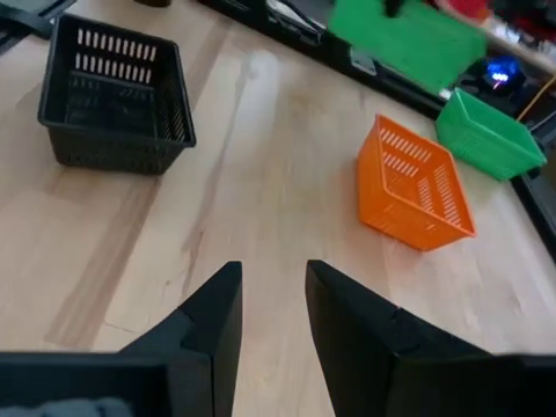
(1) If this image were split down the middle into two tiles, which tile would lack the orange basket at [414, 207], left or right?
A: left
B: right
Solution: A
(2) Suppose the orange basket at [414, 207] gets flicked horizontally so it leaves the picture as soon as possible. Does it go right or left?
A: left
B: right
Solution: B
